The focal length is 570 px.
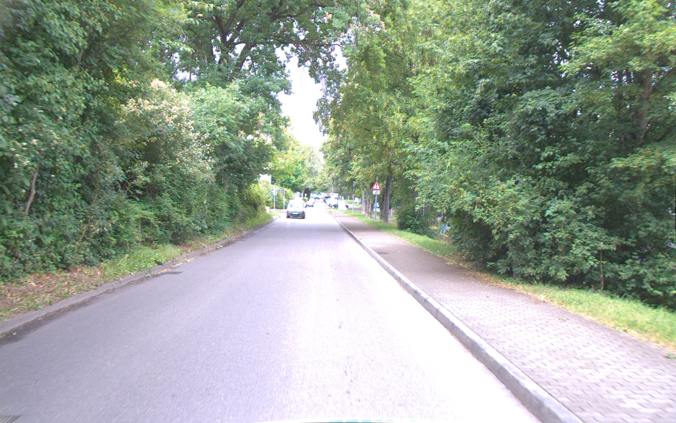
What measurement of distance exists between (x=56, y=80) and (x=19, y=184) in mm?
1487

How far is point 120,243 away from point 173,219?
3596 millimetres

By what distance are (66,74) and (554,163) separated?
8553mm

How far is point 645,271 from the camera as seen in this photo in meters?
10.1

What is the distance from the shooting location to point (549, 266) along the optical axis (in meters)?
11.0

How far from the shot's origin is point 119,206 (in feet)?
40.7

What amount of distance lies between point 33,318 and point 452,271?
8984 millimetres

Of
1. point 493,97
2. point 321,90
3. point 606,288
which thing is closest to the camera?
point 606,288

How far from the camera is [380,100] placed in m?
30.3

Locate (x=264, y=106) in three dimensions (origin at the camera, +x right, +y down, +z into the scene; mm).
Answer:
(-3132, -3815, 22465)

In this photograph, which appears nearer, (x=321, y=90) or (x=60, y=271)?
(x=60, y=271)

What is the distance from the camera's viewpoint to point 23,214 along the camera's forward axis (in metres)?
8.57

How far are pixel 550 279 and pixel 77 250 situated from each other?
9.20m

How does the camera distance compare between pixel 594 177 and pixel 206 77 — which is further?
pixel 206 77

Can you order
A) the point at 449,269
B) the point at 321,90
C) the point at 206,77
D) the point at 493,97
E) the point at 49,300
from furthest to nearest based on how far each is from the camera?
the point at 321,90, the point at 206,77, the point at 449,269, the point at 493,97, the point at 49,300

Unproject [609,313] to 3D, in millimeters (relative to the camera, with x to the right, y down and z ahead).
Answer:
(3688, 1385, 7875)

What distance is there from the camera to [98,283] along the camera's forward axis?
1018 cm

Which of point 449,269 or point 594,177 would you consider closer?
point 594,177

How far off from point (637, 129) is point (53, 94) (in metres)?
9.98

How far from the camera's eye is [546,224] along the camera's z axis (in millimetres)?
11445

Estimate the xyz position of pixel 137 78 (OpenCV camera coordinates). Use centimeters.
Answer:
(-385, -230, 1065)

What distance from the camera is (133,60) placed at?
36.7 feet

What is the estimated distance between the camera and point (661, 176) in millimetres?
9982
